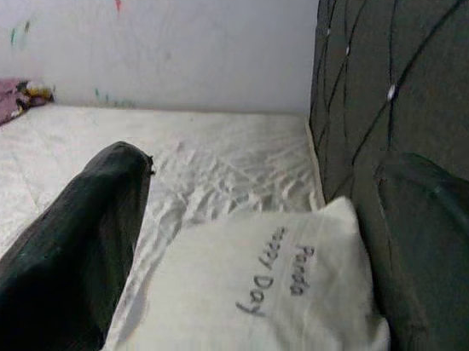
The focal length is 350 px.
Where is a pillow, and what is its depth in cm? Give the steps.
Position in the image: (251, 283)
Edge pixels: (152, 277), (370, 276)
Size in the image = √((370 − 152)² + (277 − 276)²) = 218 px
True size ≈ 26.2 cm
Distance = focal length × true size / size in the image = 350 × 26.2 / 218 = 42.1 cm
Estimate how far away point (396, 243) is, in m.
0.100
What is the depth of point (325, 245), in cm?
45.1
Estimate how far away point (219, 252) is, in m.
0.445
